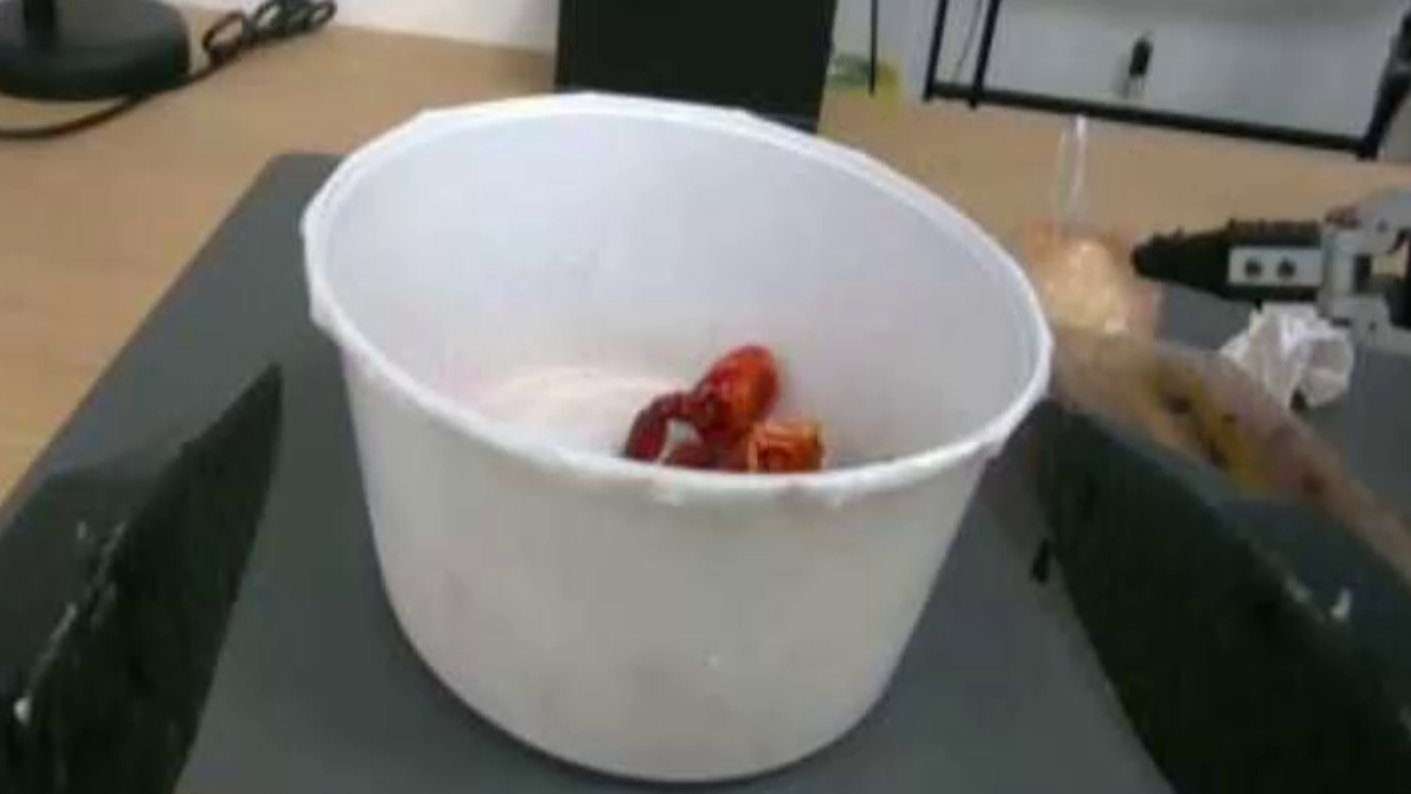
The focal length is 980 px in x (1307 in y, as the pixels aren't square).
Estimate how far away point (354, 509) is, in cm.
37.1
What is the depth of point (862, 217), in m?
0.38
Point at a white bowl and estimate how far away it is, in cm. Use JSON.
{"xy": [528, 269], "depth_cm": 42.1}
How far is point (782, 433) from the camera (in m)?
0.36
